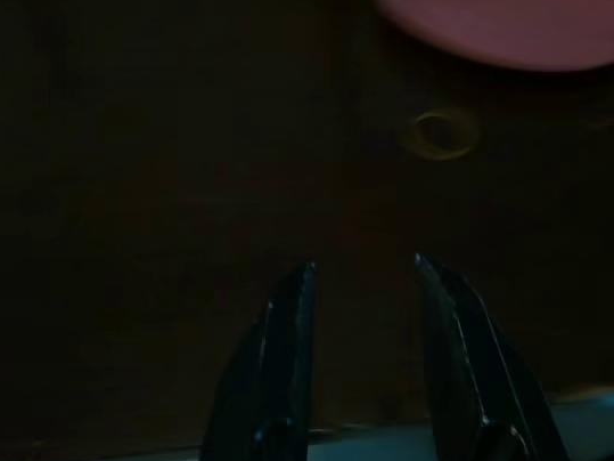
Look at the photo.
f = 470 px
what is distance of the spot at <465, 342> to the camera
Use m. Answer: 0.075
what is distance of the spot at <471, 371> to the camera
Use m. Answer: 0.071
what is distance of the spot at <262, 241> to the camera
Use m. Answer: 0.213
